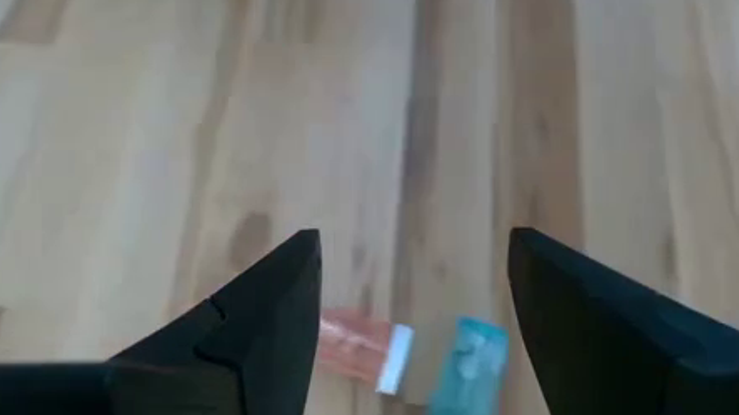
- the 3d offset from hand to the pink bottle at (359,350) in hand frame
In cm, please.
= left by 1.6; down by 10.2; forward by 8.9
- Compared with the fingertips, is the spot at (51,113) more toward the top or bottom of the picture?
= Top.
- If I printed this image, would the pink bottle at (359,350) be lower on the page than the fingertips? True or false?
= True.
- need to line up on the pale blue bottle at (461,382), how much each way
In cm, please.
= right by 2.4; down by 10.4
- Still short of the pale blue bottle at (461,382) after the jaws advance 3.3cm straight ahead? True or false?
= True.
